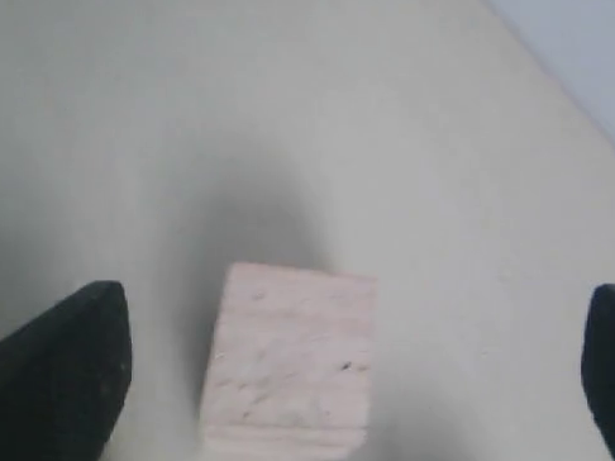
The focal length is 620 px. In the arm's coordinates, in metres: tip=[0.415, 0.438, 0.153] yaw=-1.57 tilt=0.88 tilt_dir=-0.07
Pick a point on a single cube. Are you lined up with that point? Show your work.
Single cube: at (289, 375)
Where the gripper would land if lowered straight down: (316, 410)
Gap right in the picture ≈ -0.010 m
Gap up in the picture ≈ 0.011 m
Picture right, in the arm's axes = (cos(yaw), sin(yaw)) = (cos(-1.57), sin(-1.57)) = (0.001, -1.000)
Picture up, in the arm's axes = (-sin(yaw), cos(yaw)) = (1.000, 0.001)
Move = gap right × picture right + gap up × picture up = -0.010 × (0.001, -1.000) + 0.011 × (1.000, 0.001) = (0.011, 0.010) m
Goal = tip + move = (0.415, 0.438) + (0.011, 0.010) = (0.426, 0.448) m
Length of the move = √(0.011² + 0.010²) = 0.015 m
Lined up (within 0.02 m)? 0.015 < 0.02, so yes
